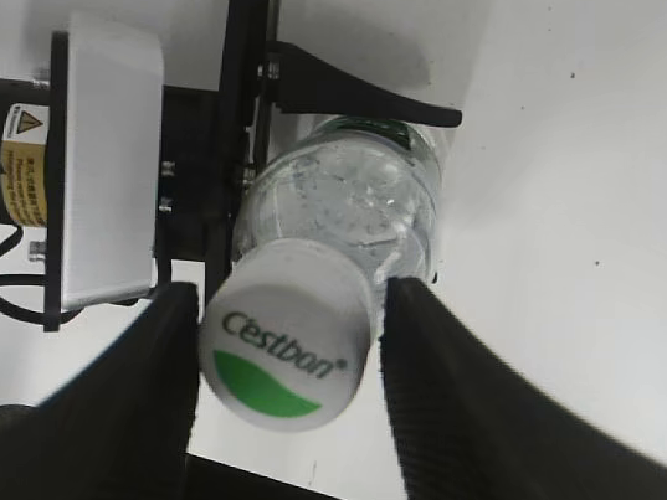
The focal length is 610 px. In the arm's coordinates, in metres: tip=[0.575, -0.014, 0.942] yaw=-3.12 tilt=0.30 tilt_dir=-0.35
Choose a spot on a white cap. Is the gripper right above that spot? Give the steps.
White cap: pixel (287, 331)
Where the gripper would land: (294, 324)
Error right in the picture ≈ 0.003 m
Error up in the picture ≈ 0.008 m
Picture right, in the arm's axes = (cos(yaw), sin(yaw)) = (cos(-3.12), sin(-3.12)) = (-1.000, -0.022)
Picture up, in the arm's axes = (-sin(yaw), cos(yaw)) = (0.022, -1.000)
Move = error right × picture right + error up × picture up = 0.003 × (-1.000, -0.022) + 0.008 × (0.022, -1.000) = (-0.003, -0.008) m
Target = tip + move = (0.575, -0.014) + (-0.003, -0.008) = (0.572, -0.022) m
Distance to move = √((-0.003)² + (-0.008)²) = 0.009 m
Lined up (within 0.02 m)? 0.009 < 0.02, so yes
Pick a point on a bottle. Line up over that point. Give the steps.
Bottle: pixel (337, 220)
Where the gripper would land: (294, 324)
Error right in the picture ≈ 0.002 m
Error up in the picture ≈ 0.011 m
Picture right, in the arm's axes = (cos(yaw), sin(yaw)) = (cos(-3.12), sin(-3.12)) = (-1.000, -0.022)
Picture up, in the arm's axes = (-sin(yaw), cos(yaw)) = (0.022, -1.000)
Move = error right × picture right + error up × picture up = 0.002 × (-1.000, -0.022) + 0.011 × (0.022, -1.000) = (-0.002, -0.011) m
Target = tip + move = (0.575, -0.014) + (-0.002, -0.011) = (0.573, -0.025) m
Distance to move = √((-0.002)² + (-0.011)²) = 0.011 m
Already lined up (within 0.02 m)? 0.011 < 0.02, so yes
